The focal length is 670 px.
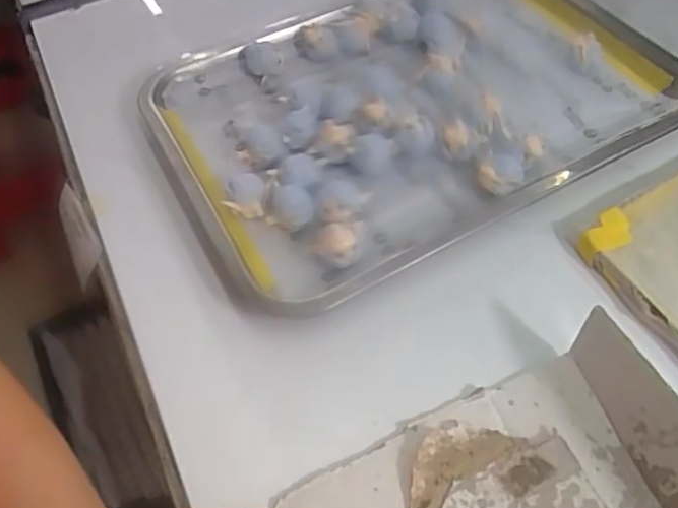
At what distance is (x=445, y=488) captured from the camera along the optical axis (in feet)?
1.04

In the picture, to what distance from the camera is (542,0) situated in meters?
0.53

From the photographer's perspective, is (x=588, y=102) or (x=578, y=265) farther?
(x=588, y=102)

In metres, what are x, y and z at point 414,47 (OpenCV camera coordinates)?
(0.061, -0.168, 0.524)

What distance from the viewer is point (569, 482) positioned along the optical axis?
31.1 centimetres

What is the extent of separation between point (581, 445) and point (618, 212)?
0.15 m

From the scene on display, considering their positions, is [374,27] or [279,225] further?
[374,27]

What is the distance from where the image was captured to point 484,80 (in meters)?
0.48

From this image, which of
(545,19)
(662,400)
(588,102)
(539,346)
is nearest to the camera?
(662,400)

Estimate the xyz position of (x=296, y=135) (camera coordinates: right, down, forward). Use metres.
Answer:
(-0.028, -0.081, 0.452)

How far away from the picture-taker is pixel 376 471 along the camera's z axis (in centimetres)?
32.8

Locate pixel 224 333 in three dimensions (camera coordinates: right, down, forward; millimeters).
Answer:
(-65, 45, 398)

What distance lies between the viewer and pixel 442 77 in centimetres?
47.7

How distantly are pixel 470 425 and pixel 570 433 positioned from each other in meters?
0.05

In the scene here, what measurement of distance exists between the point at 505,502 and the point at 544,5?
40.0cm

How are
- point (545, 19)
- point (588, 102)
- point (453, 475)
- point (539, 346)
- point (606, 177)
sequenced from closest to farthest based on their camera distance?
1. point (453, 475)
2. point (539, 346)
3. point (606, 177)
4. point (588, 102)
5. point (545, 19)

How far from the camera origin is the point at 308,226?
41.3cm

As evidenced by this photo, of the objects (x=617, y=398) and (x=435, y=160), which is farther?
(x=435, y=160)

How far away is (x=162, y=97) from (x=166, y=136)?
4.0cm

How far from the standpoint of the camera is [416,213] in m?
0.42

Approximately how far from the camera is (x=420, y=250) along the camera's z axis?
15.05 inches

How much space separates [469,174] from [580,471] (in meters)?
0.20

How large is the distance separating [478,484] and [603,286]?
14.0cm
